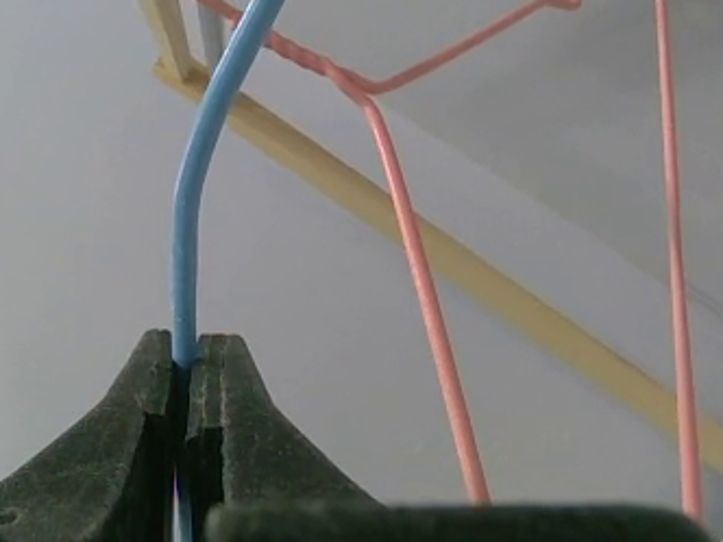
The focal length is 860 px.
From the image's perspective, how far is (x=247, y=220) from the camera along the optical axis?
2.545 ft

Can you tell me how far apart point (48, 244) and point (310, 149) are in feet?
1.053

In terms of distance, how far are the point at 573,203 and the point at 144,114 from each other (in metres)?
0.388

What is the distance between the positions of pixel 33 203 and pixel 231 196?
0.591 feet

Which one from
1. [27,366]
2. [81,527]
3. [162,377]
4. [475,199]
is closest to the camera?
[81,527]

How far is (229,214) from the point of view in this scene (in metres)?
0.773

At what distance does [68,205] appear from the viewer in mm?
747

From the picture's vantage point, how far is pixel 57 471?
84 mm

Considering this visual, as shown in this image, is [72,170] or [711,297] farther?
[711,297]

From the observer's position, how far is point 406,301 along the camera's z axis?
797 millimetres

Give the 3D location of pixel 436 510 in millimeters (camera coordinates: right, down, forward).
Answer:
(3, 10, 36)

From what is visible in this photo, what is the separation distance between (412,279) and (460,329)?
0.064m

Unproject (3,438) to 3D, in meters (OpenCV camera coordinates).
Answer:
(-0.321, 0.151, 0.736)

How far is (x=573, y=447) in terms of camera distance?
825 mm

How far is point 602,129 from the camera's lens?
60.3cm

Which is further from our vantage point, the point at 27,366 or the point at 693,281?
the point at 693,281

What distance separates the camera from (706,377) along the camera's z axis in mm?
845

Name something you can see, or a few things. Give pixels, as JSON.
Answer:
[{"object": "pink hanger", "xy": [486, 31]}]
